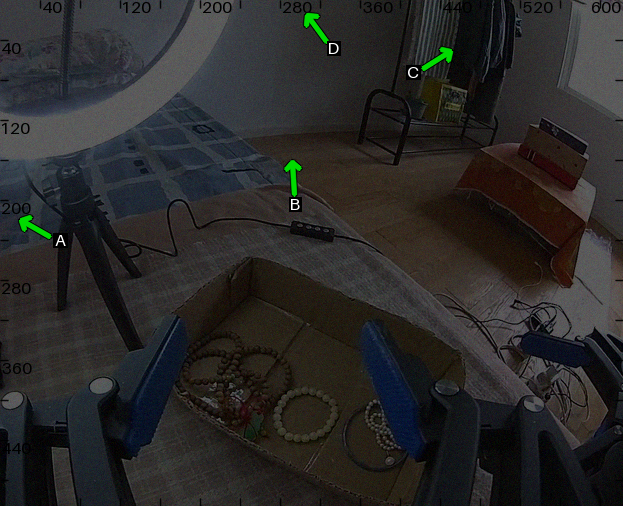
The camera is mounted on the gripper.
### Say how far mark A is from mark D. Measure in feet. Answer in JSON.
{"result_ft": 5.6}

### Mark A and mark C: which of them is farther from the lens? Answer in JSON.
{"result": "mark C"}

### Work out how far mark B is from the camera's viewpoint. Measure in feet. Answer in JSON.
{"result_ft": 5.1}

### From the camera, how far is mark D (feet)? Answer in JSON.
{"result_ft": 4.8}

